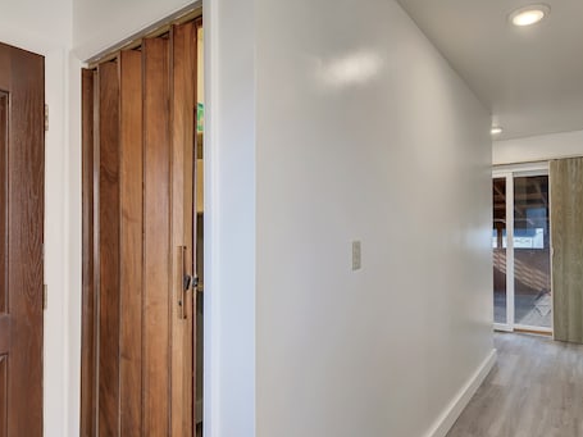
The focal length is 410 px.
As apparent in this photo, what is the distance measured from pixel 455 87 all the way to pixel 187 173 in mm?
2168

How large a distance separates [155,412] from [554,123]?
4.47m

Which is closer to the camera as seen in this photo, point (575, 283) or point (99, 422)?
point (99, 422)

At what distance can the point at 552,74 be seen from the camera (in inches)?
111

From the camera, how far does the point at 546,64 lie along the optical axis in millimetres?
2645

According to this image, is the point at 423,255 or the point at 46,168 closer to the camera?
the point at 46,168

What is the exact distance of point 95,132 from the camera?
1.88m

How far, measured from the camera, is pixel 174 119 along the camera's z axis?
1.57 metres

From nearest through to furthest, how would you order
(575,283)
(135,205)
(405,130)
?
(135,205), (405,130), (575,283)

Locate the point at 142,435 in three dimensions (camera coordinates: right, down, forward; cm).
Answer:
(-55, 82, 159)

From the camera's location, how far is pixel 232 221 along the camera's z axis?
1.23 m

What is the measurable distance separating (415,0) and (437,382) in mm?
2165

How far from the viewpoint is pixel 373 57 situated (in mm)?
1802

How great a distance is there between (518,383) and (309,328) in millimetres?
2849

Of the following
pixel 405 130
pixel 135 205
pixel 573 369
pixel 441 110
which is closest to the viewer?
pixel 135 205

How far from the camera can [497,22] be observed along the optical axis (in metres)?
2.15

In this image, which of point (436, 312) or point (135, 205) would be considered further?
point (436, 312)

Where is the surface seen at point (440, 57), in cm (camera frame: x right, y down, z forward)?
(96, -103, 257)

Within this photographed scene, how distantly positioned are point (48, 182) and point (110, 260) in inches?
17.2

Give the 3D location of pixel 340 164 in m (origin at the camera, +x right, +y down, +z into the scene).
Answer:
(0.19, -0.20, 1.56)

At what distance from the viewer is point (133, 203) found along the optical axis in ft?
5.63

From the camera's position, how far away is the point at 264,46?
47.6 inches

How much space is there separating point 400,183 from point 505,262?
12.5 ft
